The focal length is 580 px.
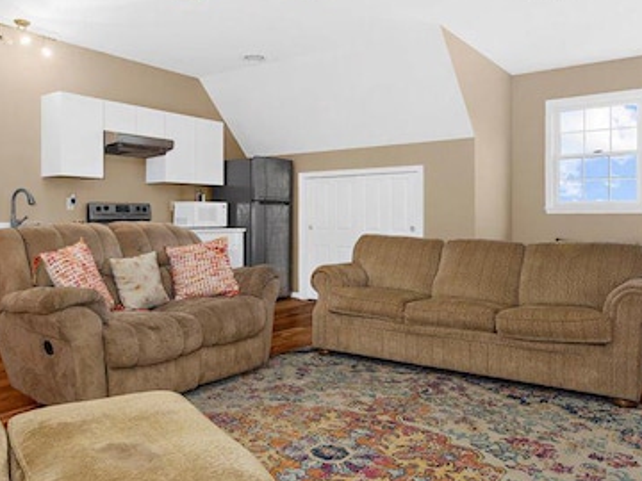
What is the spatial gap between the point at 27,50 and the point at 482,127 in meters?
4.49

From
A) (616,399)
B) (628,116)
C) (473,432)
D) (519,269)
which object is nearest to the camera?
(473,432)

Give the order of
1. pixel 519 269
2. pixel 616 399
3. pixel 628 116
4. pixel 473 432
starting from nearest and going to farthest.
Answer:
pixel 473 432, pixel 616 399, pixel 519 269, pixel 628 116

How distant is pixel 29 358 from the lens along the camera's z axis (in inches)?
117

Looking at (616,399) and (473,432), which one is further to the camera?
(616,399)

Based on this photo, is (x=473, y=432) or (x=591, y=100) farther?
(x=591, y=100)

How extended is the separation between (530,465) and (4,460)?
1.97 metres

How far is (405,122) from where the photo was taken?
6349 mm

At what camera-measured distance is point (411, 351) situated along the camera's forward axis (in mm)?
3869

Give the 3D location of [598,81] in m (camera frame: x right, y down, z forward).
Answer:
(2.94, -1.70, 6.44)

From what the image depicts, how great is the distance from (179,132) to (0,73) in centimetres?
185

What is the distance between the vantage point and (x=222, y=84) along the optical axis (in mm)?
6714

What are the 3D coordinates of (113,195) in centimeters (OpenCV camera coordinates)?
(-211, -46, 572)

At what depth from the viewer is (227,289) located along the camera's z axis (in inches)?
147

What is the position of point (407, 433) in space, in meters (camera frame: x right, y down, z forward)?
(0.39, 0.89, 2.71)

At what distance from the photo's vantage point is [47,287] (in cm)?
297

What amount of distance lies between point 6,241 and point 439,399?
2.56 meters

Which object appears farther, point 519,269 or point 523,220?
point 523,220

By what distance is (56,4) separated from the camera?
4.34m

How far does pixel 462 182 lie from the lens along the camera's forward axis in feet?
20.4

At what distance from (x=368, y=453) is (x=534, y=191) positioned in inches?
205

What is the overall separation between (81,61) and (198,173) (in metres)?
1.69

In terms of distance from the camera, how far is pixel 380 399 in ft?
10.5
